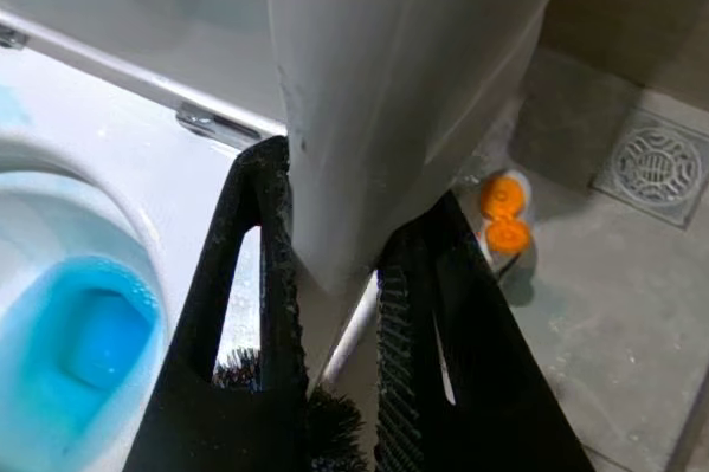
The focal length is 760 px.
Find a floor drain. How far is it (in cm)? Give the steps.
Position in the image: (657, 167)
Endpoints: (615, 143), (704, 185)
Apparent span = √((704 − 615)² + (185 − 143)²) = 98 px
Real span ≈ 9.5 cm
Distance = focal length × real span ÷ apparent span = 760 × 9.5 ÷ 98 = 73.7 cm
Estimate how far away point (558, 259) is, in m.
0.772
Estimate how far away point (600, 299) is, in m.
0.753
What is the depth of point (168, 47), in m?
0.356
